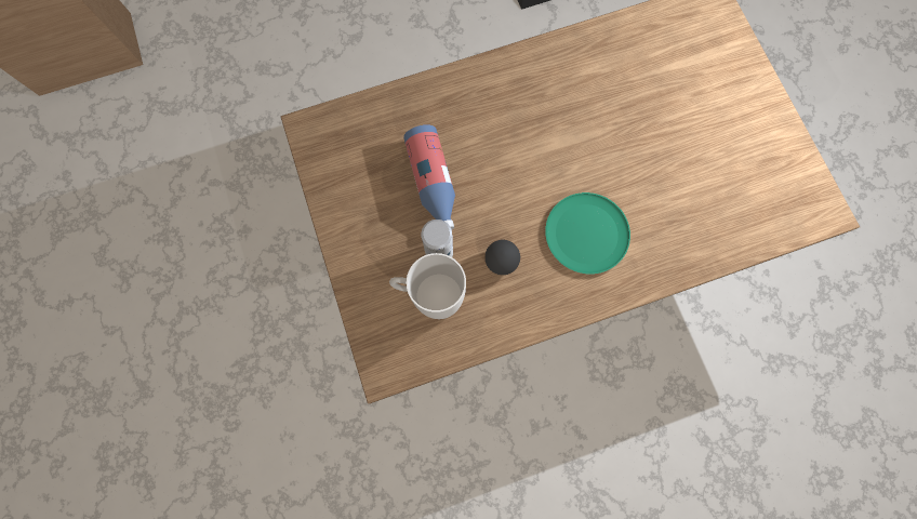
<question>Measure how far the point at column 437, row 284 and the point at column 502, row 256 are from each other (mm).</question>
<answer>141 millimetres.</answer>
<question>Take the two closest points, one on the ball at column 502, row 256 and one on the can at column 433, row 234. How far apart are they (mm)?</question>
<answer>61 millimetres.</answer>
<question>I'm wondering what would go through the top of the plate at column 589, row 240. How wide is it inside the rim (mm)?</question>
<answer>159 millimetres.</answer>
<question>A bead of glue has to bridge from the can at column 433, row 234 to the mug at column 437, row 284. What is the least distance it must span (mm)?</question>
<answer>8 millimetres.</answer>
